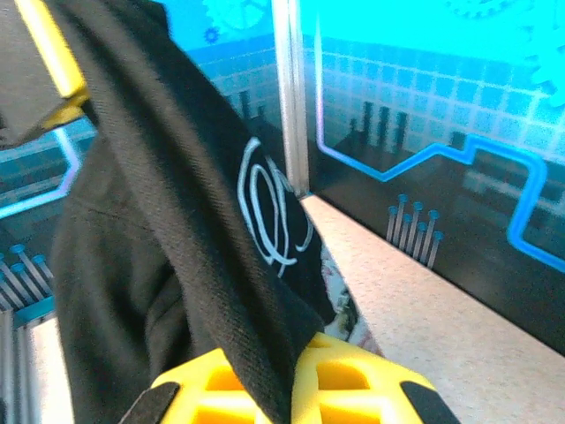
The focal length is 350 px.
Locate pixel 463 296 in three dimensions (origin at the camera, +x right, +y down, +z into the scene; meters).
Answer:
(0.337, 0.151, 0.642)

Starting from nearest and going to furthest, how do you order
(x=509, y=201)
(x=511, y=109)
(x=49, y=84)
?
(x=49, y=84)
(x=511, y=109)
(x=509, y=201)

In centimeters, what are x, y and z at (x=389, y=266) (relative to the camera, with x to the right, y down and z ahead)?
(22.1, 10.6, 71.9)

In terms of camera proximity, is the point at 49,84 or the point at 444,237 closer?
the point at 49,84

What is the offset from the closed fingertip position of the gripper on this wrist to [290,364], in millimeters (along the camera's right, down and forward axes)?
(0, -6, -27)

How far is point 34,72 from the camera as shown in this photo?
135 millimetres

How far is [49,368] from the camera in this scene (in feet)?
1.933

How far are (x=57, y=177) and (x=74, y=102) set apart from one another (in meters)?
0.605

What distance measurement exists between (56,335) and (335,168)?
68.1 cm

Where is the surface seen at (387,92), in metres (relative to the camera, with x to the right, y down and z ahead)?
(0.190, -0.224, 0.627)

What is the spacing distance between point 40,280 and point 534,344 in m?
0.932

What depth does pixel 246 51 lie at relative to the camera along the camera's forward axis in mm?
743

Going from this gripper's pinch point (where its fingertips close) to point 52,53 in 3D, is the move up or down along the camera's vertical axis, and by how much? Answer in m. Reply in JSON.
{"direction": "up", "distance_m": 0.096}

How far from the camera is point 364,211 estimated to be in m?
0.816

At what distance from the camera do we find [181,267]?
2.52 inches

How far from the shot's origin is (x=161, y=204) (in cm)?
6.5

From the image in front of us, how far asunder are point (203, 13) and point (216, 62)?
91 mm

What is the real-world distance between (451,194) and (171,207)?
0.619 metres

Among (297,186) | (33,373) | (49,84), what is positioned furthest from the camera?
(297,186)

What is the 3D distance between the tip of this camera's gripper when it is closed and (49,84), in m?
0.136

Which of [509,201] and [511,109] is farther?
[509,201]

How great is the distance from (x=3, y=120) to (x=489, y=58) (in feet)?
1.772

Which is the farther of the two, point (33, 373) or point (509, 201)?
point (33, 373)

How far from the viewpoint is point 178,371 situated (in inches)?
2.63

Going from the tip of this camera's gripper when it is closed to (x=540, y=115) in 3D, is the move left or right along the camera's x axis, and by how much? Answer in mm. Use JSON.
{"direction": "right", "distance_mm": 331}

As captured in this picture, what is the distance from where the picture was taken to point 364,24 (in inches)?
24.03

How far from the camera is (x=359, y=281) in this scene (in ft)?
2.271
